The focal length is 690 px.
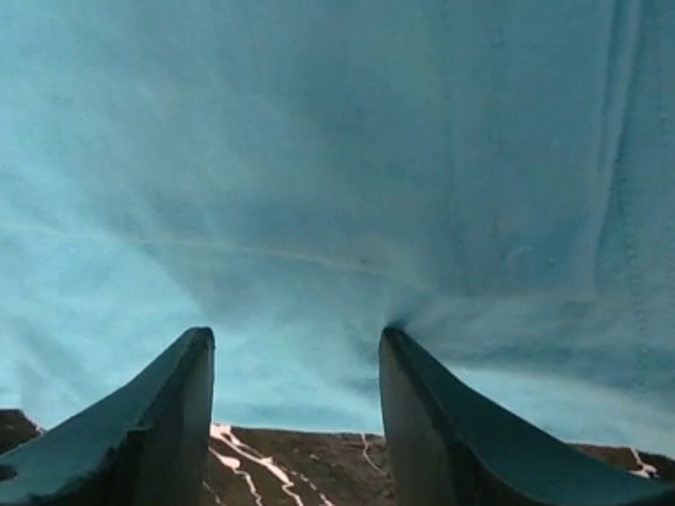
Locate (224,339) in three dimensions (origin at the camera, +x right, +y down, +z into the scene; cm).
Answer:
(-2.6, 2.0, 15.8)

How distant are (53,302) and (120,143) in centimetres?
6.2

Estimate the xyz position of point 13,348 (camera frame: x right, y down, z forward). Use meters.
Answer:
(-0.092, 0.027, 0.190)

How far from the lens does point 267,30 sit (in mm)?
102

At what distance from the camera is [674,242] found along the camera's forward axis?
0.366ft

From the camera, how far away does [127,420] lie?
9.3 cm

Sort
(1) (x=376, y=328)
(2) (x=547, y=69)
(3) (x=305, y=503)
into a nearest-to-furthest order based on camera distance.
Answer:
(2) (x=547, y=69), (1) (x=376, y=328), (3) (x=305, y=503)

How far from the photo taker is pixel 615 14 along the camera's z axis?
8.9cm

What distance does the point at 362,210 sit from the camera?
0.12 m

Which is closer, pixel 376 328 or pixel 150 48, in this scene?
pixel 150 48

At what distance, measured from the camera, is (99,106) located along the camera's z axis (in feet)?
0.39

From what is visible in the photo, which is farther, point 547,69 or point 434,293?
point 434,293

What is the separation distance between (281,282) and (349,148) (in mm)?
38

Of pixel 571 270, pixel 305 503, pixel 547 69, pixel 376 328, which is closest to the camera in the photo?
pixel 547 69

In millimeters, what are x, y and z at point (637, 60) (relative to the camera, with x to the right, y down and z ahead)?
(39, -25, 93)

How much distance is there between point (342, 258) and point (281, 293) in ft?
0.06

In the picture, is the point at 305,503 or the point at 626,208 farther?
the point at 305,503

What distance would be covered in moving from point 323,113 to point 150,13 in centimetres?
3.1

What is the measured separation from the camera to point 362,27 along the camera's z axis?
0.10 metres

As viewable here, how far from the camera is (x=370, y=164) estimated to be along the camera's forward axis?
0.381ft

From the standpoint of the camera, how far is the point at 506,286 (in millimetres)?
123

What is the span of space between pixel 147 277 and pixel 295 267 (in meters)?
0.04

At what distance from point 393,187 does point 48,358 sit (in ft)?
0.39
